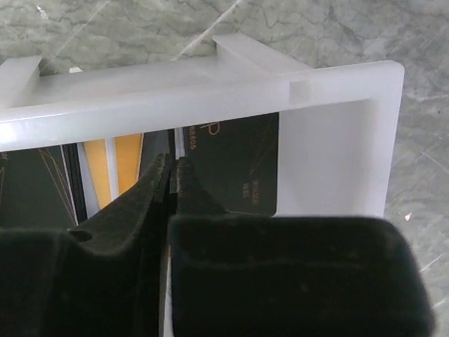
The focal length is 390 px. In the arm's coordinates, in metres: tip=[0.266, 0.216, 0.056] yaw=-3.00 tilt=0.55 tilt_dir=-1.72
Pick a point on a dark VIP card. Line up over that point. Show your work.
Dark VIP card: pixel (232, 153)
Where the gripper would land: (172, 138)
Offset right in the image ≈ 0.028 m
Offset up in the image ≈ -0.010 m
Image right, in the arm's axes = (cos(yaw), sin(yaw)) = (cos(-3.00), sin(-3.00)) = (-0.990, -0.141)
Image up, in the arm's axes = (-sin(yaw), cos(yaw)) = (0.141, -0.990)
Move = offset right * image right + offset up * image up = 0.028 * (-0.990, -0.141) + (-0.010) * (0.141, -0.990) = (-0.029, 0.006) m
New position = tip + move = (0.266, 0.216) + (-0.029, 0.006) = (0.237, 0.222) m
Distance to move = sqrt((-0.029)^2 + 0.006^2) = 0.030 m
Lined up before the move (within 0.02 m)? 0.030 >= 0.02, so no
